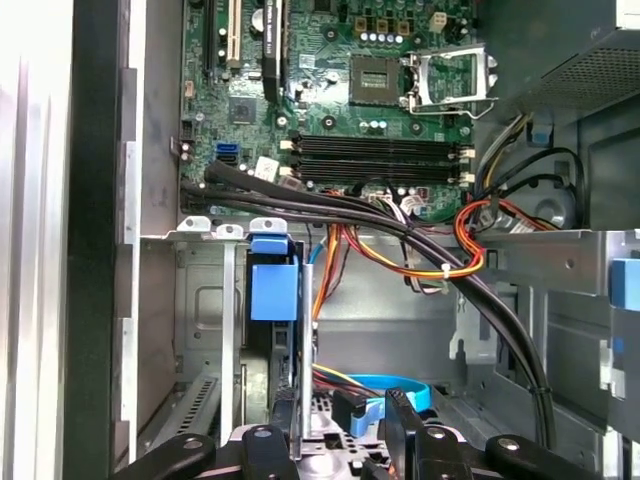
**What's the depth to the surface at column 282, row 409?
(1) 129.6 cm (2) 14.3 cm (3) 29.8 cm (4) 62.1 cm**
2

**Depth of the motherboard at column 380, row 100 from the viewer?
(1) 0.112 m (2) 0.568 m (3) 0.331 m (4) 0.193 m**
3

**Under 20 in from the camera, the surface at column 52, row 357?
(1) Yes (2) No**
1

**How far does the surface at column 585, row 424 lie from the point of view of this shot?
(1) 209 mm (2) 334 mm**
1

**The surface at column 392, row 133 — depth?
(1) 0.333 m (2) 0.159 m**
1

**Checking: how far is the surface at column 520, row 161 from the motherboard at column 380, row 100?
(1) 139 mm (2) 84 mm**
1

